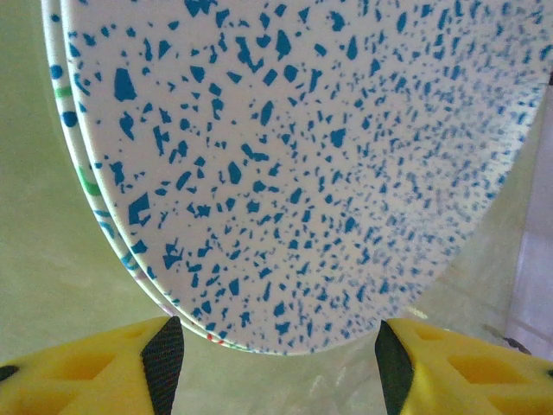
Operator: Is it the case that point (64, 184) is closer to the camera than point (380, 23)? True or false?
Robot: true
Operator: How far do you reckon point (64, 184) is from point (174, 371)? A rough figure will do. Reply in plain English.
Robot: Between point (64, 184) and point (174, 371), the distance is 6 cm.
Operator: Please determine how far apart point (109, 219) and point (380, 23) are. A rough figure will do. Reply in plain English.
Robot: As the crow flies, point (109, 219) to point (380, 23) is 10 cm.
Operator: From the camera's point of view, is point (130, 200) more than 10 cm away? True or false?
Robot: false
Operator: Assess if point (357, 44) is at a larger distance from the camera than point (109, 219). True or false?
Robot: true
